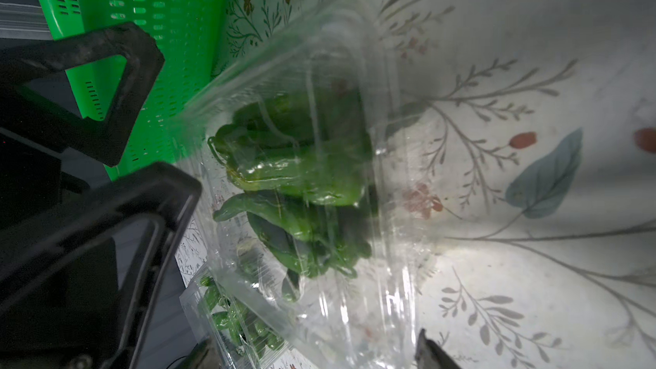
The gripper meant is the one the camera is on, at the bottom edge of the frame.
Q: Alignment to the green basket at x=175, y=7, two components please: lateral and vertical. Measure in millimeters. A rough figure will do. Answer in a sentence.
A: Adjust 106 mm left and 123 mm up.
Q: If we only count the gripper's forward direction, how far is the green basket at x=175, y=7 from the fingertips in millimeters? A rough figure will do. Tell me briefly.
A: Roughly 165 mm.
